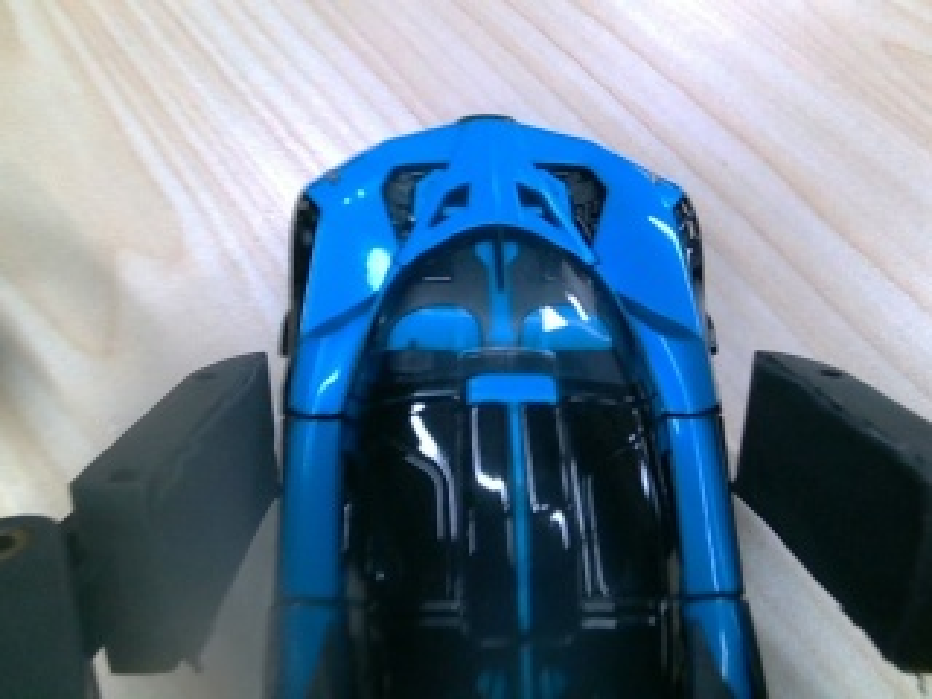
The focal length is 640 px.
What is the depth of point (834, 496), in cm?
7.4
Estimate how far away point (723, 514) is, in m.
0.074
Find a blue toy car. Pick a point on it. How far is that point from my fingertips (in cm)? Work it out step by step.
Where the fingertips would meet: pixel (503, 385), depth ~ 11.2 cm
Blue toy car: pixel (508, 540), depth ~ 7.0 cm
Forward = object depth - fingertip depth = 7.0 - 11.2 = -4.2 cm
Right of the fingertips ~ -0.3 cm
Down from the fingertips ~ 1.5 cm
Total distance = sqrt(forward**2 + right**2 + down**2) = sqrt((-4.2)**2 + (-0.3)**2 + 1.5**2) = 4.5 cm
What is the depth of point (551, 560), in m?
0.070
